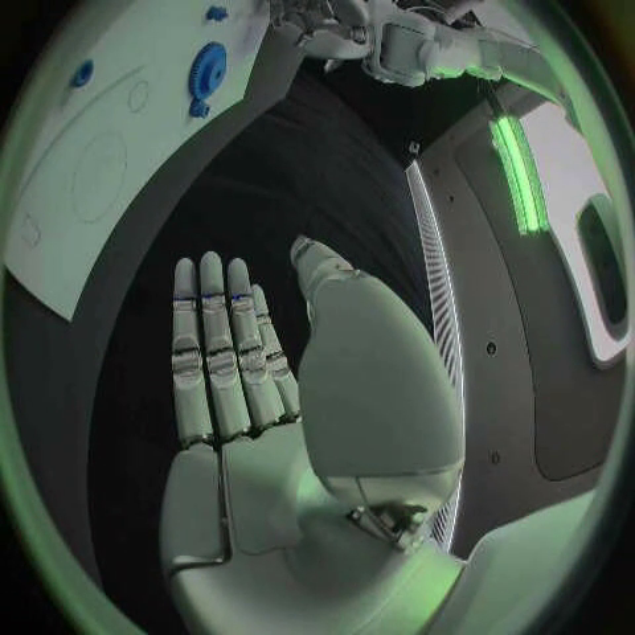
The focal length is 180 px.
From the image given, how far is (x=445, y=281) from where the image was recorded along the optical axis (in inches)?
56.26

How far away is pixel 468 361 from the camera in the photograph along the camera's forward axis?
113.0 cm

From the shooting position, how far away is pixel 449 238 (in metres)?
1.484

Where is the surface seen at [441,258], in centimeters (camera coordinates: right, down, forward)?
(131.4, -48.0, 150.5)

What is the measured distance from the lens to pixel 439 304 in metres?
1.345

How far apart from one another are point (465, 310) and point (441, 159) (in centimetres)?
169.0

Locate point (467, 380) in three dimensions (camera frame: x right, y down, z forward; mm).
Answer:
(1281, 416, 1107)

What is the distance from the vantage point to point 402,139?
6.351 feet

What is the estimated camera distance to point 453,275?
1401 mm

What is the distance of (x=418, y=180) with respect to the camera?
76.40 inches

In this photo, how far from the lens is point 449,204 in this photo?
59.43 inches

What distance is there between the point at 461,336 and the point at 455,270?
1.731 feet

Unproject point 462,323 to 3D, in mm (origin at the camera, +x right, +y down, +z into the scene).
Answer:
(1326, 43, 1249)

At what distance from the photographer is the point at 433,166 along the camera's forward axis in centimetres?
174.9
